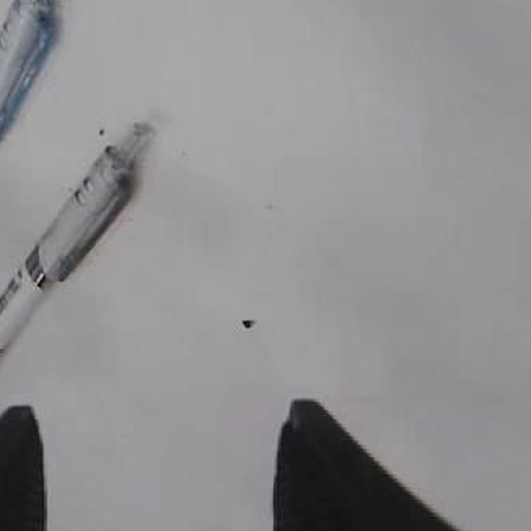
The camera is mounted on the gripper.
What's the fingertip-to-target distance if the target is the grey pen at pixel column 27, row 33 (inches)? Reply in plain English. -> The separation between the fingertips and the grey pen at pixel column 27, row 33 measures 6.3 in.
